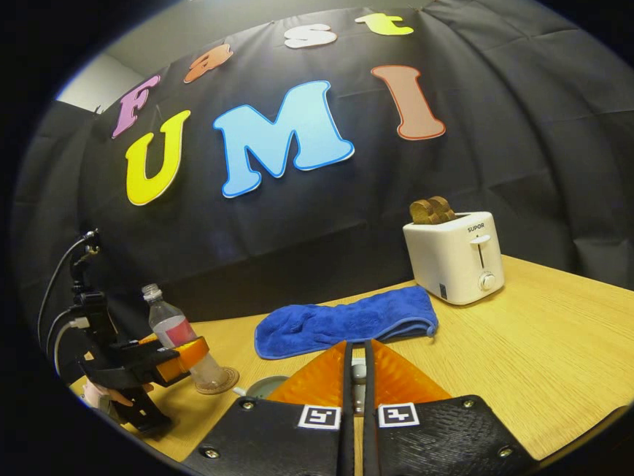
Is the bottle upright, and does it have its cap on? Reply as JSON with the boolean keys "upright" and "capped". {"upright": true, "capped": true}
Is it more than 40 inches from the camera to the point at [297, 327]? no
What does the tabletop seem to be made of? Light-coloured wood
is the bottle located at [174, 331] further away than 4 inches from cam yes
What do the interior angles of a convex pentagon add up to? 540 degrees
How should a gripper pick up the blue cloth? Pinch a fold and lift gently
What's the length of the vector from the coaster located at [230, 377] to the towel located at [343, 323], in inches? ~8.6 inches
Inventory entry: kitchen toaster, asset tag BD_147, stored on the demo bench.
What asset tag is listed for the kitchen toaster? The kitchen toaster's asset tag is BD_147.
